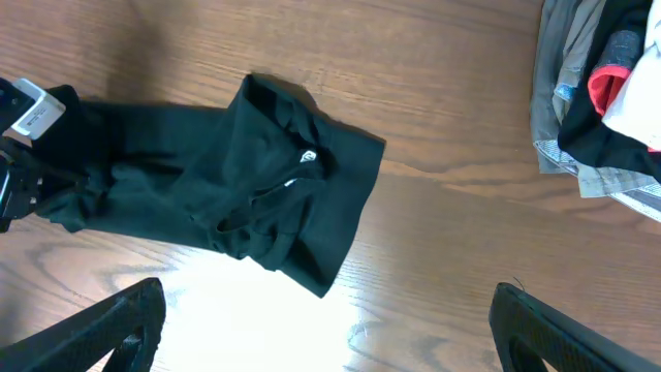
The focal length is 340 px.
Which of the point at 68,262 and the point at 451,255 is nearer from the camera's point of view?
the point at 451,255

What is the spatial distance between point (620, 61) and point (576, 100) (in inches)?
1.75

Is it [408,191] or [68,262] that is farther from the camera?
[68,262]

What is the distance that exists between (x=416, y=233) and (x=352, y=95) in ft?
0.609

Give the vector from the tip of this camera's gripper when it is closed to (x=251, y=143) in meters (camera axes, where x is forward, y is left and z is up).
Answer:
(0.290, 0.087, 0.082)

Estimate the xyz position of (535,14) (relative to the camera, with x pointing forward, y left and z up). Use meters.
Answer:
(0.389, -0.244, 0.198)

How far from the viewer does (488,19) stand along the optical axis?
39.5 centimetres

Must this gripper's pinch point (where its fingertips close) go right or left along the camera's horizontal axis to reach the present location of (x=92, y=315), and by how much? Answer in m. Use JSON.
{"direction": "left", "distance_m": 0.051}

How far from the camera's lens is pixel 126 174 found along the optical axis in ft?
1.371

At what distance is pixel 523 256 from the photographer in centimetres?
39.6

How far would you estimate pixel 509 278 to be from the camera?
39.8 cm

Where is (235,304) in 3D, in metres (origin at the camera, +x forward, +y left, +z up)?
(0.434, 0.119, -0.156)

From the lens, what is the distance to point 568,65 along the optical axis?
33.6cm

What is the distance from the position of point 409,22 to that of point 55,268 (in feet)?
1.883

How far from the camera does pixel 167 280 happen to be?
17.46 inches

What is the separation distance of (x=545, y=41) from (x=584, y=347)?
41.1cm

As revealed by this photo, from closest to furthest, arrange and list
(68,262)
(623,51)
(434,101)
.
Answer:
(623,51), (434,101), (68,262)

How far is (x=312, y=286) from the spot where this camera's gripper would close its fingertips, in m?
0.326

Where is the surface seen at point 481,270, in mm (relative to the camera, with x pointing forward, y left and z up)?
(401, -186, -103)

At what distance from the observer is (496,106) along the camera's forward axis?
0.396m

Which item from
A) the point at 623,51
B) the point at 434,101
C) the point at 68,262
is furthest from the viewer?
the point at 68,262

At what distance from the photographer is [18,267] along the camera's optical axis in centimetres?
46.7

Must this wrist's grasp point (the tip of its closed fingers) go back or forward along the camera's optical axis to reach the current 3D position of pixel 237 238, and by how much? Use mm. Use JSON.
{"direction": "forward", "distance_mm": 302}

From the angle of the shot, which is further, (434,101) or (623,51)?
(434,101)

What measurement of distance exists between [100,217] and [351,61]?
37.9 cm

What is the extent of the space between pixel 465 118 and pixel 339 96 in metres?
0.154

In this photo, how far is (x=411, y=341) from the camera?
0.412m
